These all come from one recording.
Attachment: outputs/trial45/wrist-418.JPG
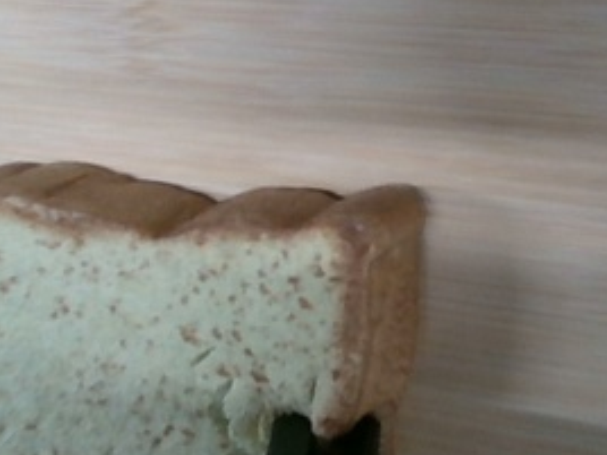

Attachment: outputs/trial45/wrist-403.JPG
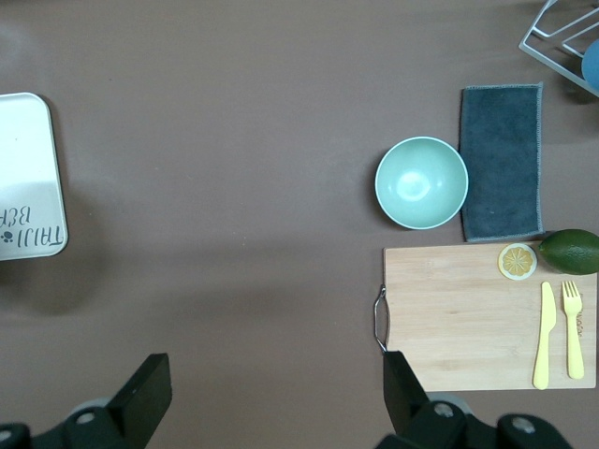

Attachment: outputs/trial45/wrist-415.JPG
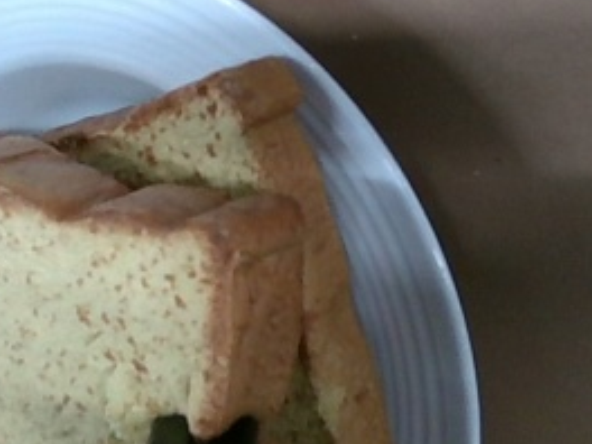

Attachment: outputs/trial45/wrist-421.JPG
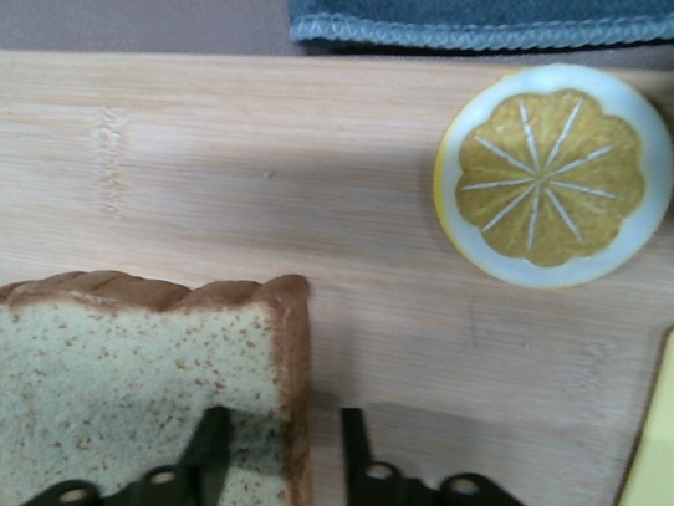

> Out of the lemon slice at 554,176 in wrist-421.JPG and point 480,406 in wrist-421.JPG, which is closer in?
The closer one is the lemon slice at 554,176 in wrist-421.JPG.
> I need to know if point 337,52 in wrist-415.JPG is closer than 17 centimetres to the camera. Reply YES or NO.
NO
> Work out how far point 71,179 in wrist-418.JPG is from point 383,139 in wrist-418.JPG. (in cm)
6.5 centimetres or so.
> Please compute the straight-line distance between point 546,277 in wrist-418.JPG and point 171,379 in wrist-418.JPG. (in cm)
I'd say 7.1 centimetres.
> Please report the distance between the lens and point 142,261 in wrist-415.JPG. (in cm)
The camera is 15.4 centimetres from point 142,261 in wrist-415.JPG.
